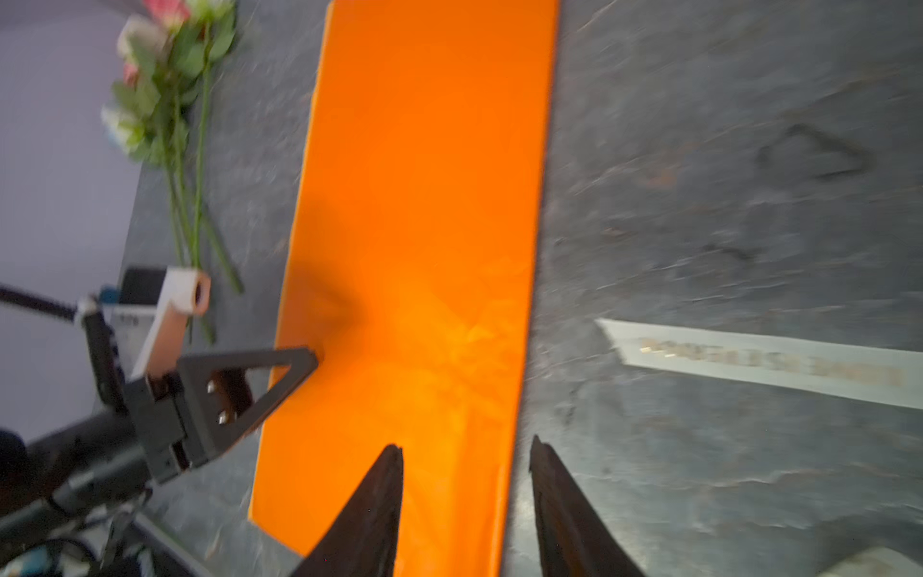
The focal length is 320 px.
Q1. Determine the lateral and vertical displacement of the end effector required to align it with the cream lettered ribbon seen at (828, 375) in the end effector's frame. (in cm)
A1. 19.2 right and 3.2 down

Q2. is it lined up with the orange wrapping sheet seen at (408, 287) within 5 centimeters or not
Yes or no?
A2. No

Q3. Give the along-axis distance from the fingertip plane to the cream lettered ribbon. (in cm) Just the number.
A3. 6.7

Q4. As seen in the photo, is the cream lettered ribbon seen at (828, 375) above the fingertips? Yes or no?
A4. Yes

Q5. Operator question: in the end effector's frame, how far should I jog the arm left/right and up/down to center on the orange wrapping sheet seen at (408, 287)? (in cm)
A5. 4.7 left and 4.9 down

